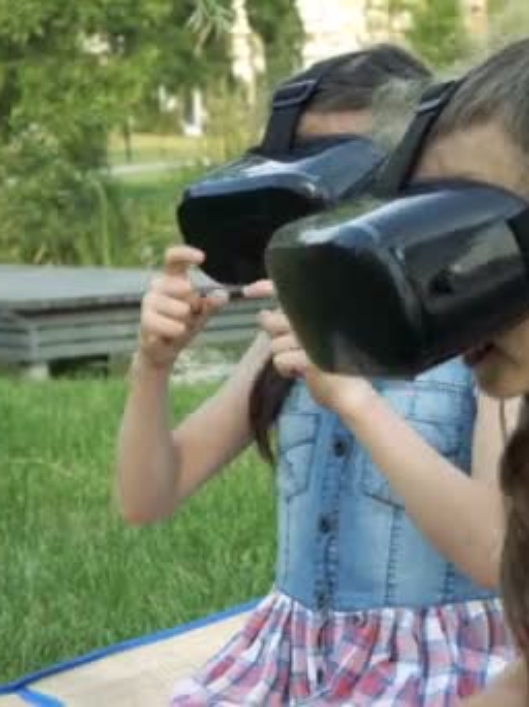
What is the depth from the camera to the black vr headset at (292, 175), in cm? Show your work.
Edges: (217, 283), (370, 138)
True size parallel to the image plane ~ 21.3 cm
Size in pixels = sqrt((370 - 217)**2 + (283 - 138)**2) = 211 px
Focal length ~ 1720 px
Depth = focal length * true size / size in pixels = 1720 * 21.3 / 211 = 173.6 cm
